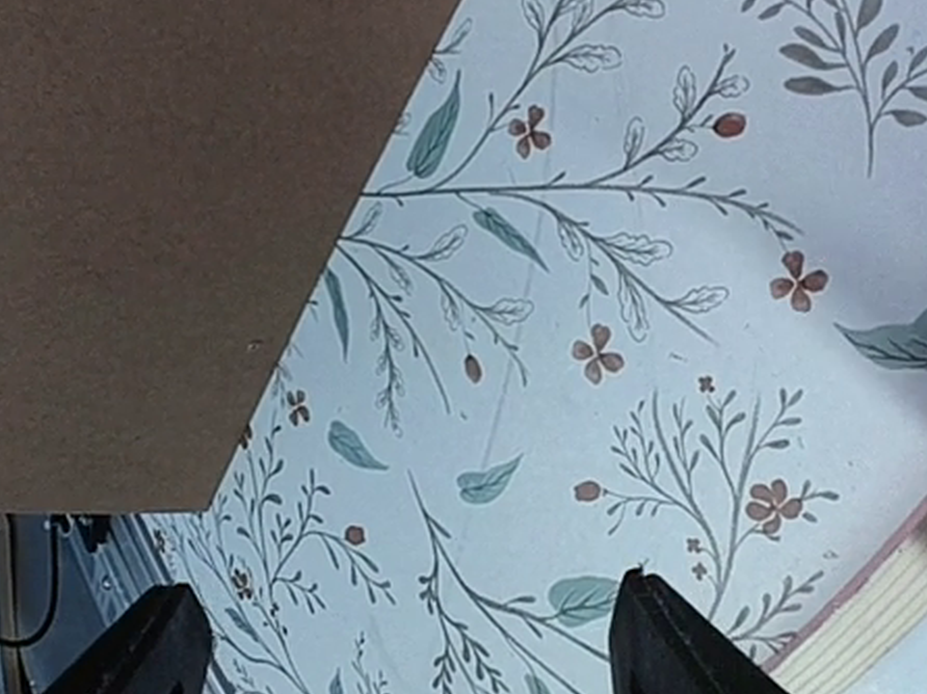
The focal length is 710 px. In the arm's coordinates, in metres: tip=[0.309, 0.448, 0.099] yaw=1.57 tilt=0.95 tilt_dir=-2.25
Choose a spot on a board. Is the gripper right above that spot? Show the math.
Board: at (38, 75)
Spot straight below the gripper: (678, 497)
Offset right in the picture ~ -0.100 m
Offset up in the picture ~ 0.107 m
Picture right, in the arm's axes = (cos(yaw), sin(yaw)) = (cos(1.57), sin(1.57)) = (0.001, 1.000)
Picture up, in the arm's axes = (-sin(yaw), cos(yaw)) = (-1.000, 0.001)
Move = offset right * picture right + offset up * picture up = -0.100 * (0.001, 1.000) + 0.107 * (-1.000, 0.001) = (-0.107, -0.100) m
New position = tip + move = (0.309, 0.448) + (-0.107, -0.100) = (0.202, 0.348) m
Distance to move = sqrt((-0.107)**2 + (-0.100)**2) = 0.146 m
Lined up (within 0.02 m)? 0.146 >= 0.02, so no
